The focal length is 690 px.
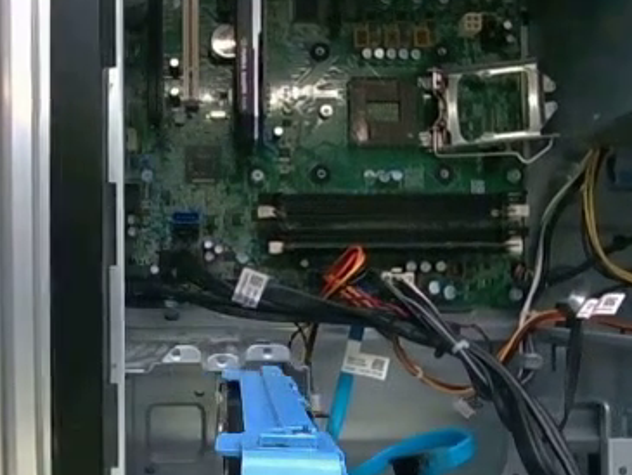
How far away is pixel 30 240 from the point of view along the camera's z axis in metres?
0.415

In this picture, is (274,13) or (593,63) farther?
(274,13)

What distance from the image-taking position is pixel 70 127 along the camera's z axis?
0.818ft

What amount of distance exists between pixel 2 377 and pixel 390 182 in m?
0.269

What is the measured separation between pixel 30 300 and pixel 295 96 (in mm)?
207

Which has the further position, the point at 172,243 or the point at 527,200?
the point at 527,200

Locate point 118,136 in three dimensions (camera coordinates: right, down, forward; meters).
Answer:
(-0.076, -0.039, 0.259)

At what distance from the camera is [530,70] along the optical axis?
0.419 metres

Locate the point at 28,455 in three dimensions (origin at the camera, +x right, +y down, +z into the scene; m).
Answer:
(-0.178, 0.135, 0.404)

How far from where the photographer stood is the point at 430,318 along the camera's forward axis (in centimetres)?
36.7

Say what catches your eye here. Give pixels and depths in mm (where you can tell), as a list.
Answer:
- thin red-orange wire (345, 271)
- motherboard (341, 75): 429 mm

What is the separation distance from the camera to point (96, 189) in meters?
0.250

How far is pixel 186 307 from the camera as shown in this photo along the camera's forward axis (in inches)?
16.23

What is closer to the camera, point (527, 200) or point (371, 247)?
point (371, 247)

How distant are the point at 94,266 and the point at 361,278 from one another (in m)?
0.169

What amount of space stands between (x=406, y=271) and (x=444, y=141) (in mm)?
82

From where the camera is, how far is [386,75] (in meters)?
0.433

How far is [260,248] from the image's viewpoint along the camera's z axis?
0.413m
